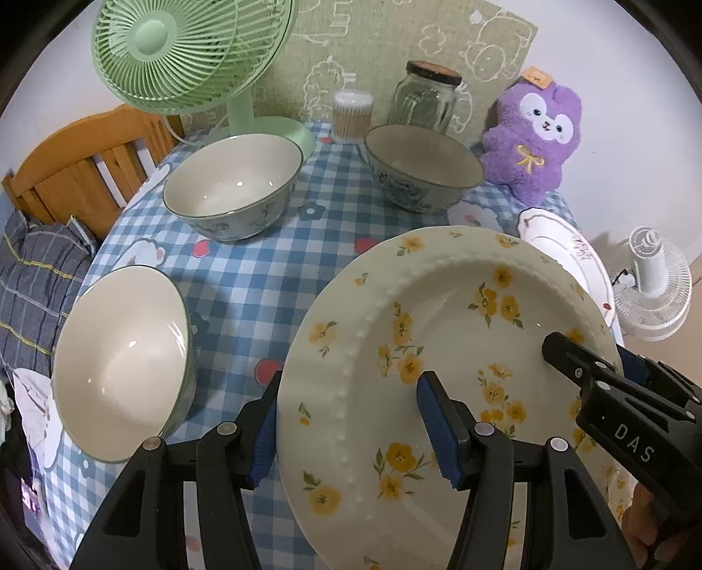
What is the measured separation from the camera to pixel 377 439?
0.332ft

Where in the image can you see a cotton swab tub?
[353, 116]

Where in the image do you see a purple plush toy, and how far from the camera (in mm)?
(535, 136), 247 mm

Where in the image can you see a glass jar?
[425,101]

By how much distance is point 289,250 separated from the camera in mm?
237

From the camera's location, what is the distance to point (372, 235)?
0.254 metres

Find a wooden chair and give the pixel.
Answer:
(79,162)

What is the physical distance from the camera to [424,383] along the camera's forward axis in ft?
0.341

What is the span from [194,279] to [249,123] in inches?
8.51

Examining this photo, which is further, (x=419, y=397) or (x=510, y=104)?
(x=510, y=104)

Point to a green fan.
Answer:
(189, 48)

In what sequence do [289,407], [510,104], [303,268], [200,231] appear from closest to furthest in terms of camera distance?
[289,407]
[200,231]
[303,268]
[510,104]

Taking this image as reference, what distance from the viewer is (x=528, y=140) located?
0.255 metres

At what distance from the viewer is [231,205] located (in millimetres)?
226

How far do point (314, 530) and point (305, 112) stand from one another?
0.484 m

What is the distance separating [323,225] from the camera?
25.4 cm

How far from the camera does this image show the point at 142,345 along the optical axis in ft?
0.503

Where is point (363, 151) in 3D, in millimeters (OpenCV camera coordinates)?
(12, -210, 323)

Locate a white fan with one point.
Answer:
(653, 280)

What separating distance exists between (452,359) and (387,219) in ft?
0.597

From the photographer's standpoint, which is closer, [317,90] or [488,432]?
[488,432]

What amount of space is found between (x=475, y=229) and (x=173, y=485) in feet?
0.598

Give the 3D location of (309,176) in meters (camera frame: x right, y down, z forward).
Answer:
(-0.053, -0.153, 0.289)
